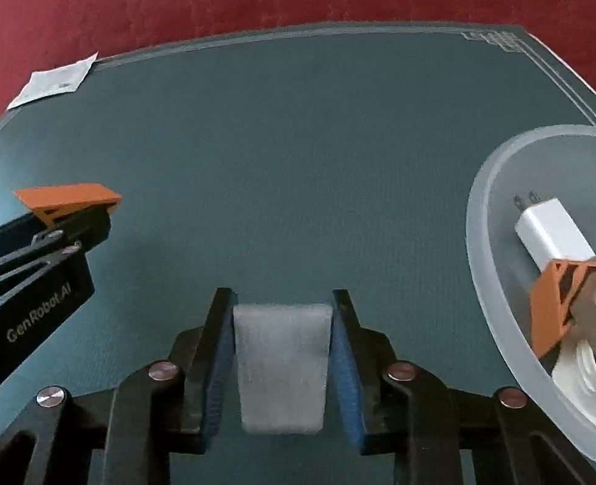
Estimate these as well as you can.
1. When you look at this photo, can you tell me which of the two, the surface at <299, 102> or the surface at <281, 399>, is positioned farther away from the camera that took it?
The surface at <299, 102>
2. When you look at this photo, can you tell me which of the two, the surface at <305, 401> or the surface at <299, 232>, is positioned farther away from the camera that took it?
The surface at <299, 232>
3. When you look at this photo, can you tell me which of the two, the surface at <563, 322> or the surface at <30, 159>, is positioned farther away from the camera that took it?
The surface at <30, 159>
